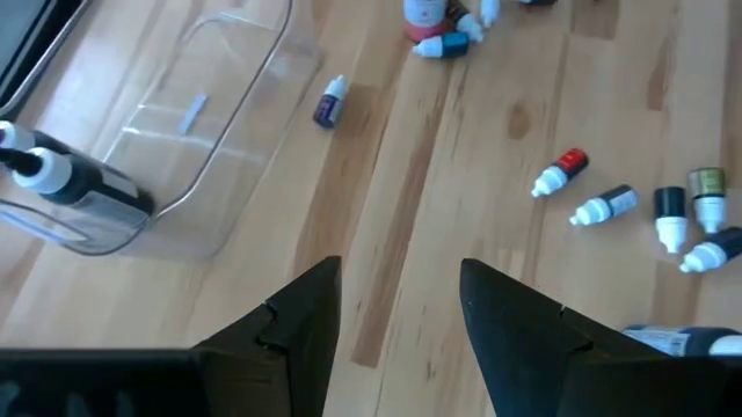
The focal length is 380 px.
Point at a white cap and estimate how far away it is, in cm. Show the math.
Location: (670, 226)
Edge pixels: (671, 217), (671, 253)
Size in the image = 253 - 217 = 36 px
Actual size ≈ 2.6 cm
Depth = focal length × actual size / size in the image = 380 × 2.6 / 36 = 27.4 cm
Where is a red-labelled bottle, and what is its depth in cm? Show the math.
Location: (573, 161)
Edge pixels: (533, 195), (584, 152)
Size in the image = √((584 - 533)² + (195 - 152)²) = 67 px
Actual size ≈ 5.0 cm
Depth = focal length × actual size / size in the image = 380 × 5.0 / 67 = 28.4 cm
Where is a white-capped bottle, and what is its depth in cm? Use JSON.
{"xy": [617, 200], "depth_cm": 27.6}
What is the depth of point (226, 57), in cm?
36.8
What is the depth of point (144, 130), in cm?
35.3
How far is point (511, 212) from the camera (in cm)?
29.9
